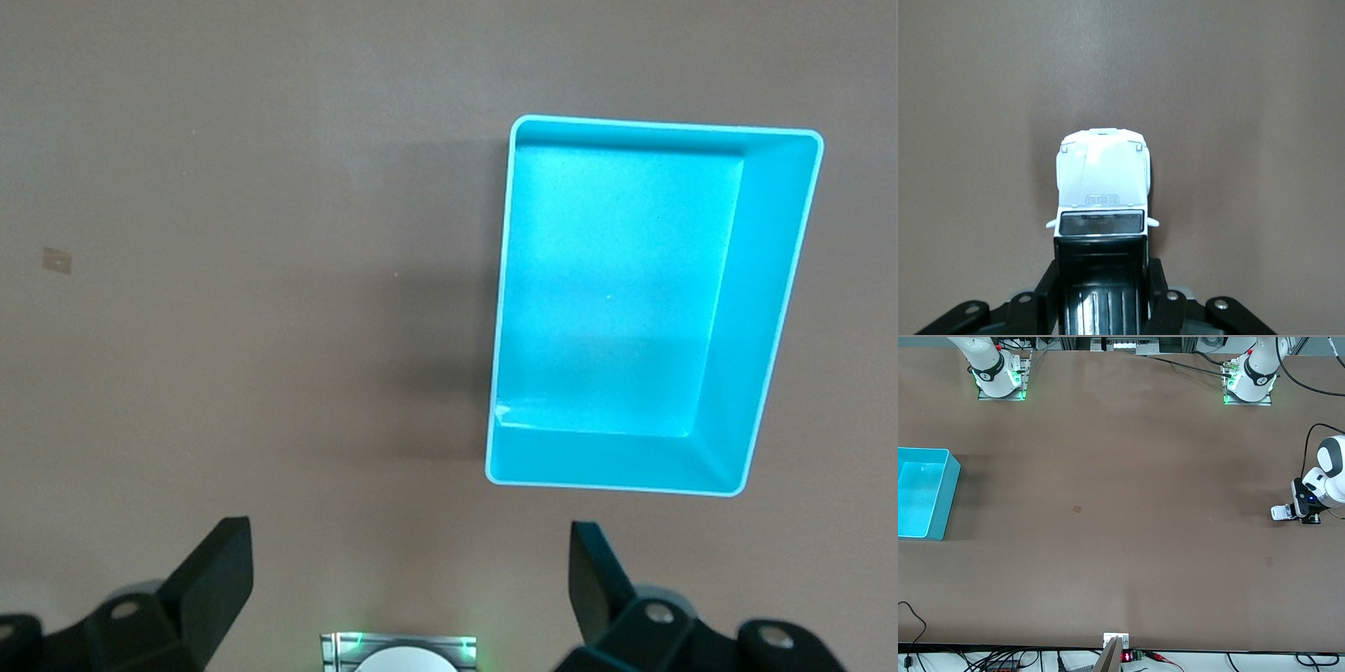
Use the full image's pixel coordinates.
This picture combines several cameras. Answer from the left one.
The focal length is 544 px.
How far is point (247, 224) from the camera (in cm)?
53.9
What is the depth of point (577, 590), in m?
0.139
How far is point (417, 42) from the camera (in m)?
0.489
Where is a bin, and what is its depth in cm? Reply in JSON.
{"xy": [773, 322], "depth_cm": 45.6}
